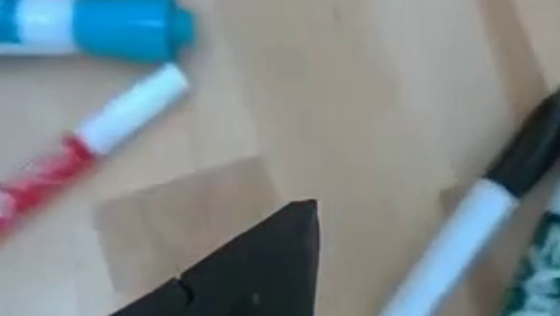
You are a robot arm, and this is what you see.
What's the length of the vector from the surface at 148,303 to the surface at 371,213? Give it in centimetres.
About 10.8 cm.
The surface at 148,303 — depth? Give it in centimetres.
About 7.3 cm.
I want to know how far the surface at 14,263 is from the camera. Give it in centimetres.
About 17.5 cm.
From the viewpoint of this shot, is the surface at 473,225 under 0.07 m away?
No.
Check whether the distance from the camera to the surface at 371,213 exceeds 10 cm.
Yes.
